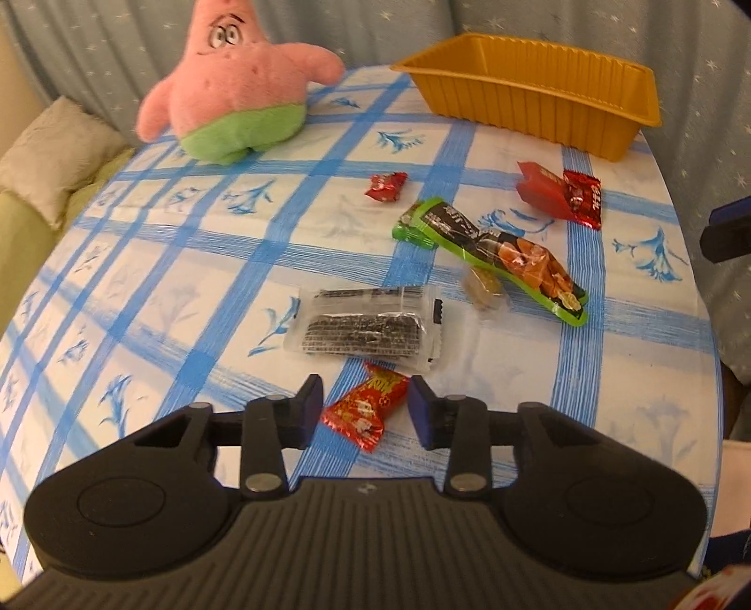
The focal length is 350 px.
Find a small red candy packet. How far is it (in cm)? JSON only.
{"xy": [358, 415], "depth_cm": 16.3}
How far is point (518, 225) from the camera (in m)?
0.227
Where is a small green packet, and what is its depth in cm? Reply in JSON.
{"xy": [522, 261], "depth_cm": 17.6}
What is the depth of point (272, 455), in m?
0.070
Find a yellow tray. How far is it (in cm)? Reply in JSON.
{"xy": [569, 96], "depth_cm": 21.3}
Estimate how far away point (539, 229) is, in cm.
22.2
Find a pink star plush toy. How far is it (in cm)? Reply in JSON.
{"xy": [235, 92], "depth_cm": 29.1}
